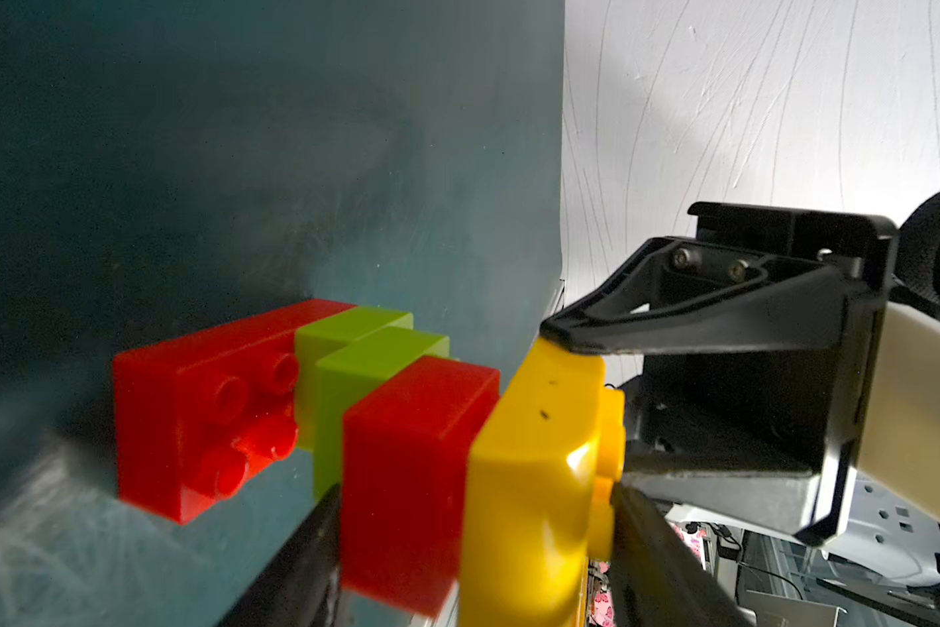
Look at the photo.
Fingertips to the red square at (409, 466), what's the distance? 3.3cm
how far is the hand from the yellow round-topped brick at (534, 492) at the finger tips 3.1cm
